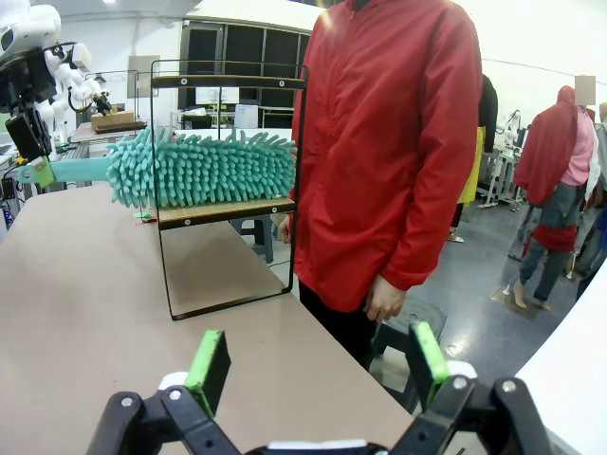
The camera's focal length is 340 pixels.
Depth of pixel (126, 69) from the viewer, in centimeters? Number only. 502.9
Depth of pixel (538, 20) from the viewer, in centimeters? Number only. 374.5
Depth of pixel (546, 172) from the viewer, in centimeters? Number only. 169.7
Depth of pixel (418, 433) from the viewer, in centimeters? Number only. 7.3
Depth of pixel (133, 217) from the viewer, in centimeters? Number only. 80.8
